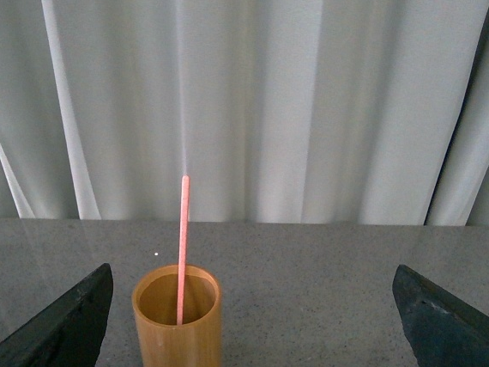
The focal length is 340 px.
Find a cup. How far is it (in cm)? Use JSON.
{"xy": [180, 355], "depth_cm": 29.5}
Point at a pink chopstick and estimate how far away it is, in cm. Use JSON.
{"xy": [184, 209], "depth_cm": 33.8}
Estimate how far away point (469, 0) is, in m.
0.444
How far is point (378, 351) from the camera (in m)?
0.400
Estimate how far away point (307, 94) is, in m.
0.508
